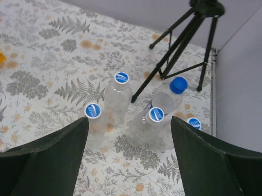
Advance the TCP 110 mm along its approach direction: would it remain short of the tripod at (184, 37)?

yes

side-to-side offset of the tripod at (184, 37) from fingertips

right 12.2 cm

